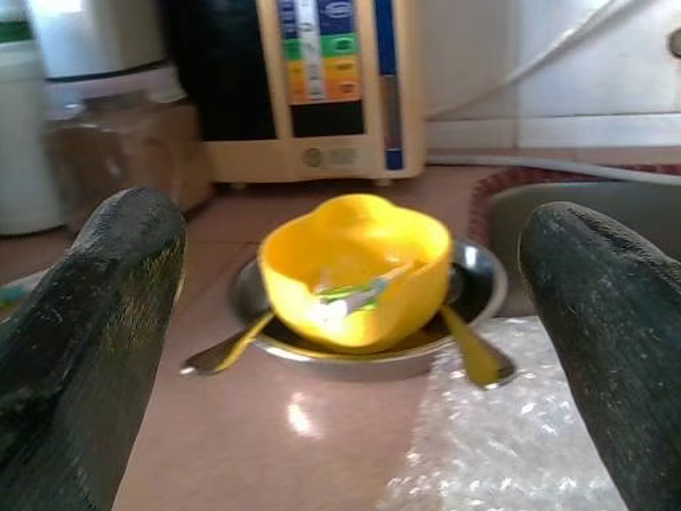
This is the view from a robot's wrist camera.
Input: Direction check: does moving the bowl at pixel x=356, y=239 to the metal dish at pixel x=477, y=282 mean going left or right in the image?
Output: right
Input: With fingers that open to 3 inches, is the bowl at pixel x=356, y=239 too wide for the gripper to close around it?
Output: yes
